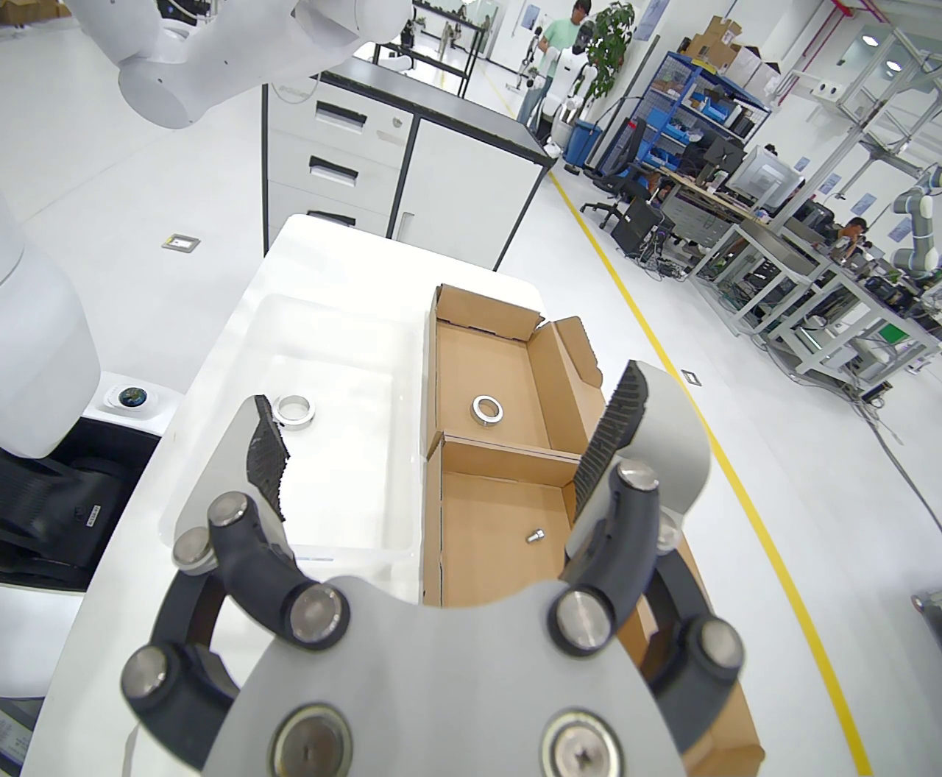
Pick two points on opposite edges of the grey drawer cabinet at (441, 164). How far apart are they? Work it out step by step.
Physical span ≈ 76.1 cm
Endpoints: (262, 150), (544, 173)
Span in the image = √((544 − 262)² + (173 − 150)²) = 283 px
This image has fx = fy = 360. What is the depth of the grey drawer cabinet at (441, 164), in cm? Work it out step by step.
Depth = focal length × physical span ÷ span in the image = 360 × 76.1 ÷ 283 = 96.8 cm
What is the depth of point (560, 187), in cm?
428.9
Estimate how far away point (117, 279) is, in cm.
141.7
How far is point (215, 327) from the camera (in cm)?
141.8
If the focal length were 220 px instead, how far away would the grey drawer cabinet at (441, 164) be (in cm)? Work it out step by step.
Depth = focal length × physical span ÷ span in the image = 220 × 76.1 ÷ 283 = 59.2 cm
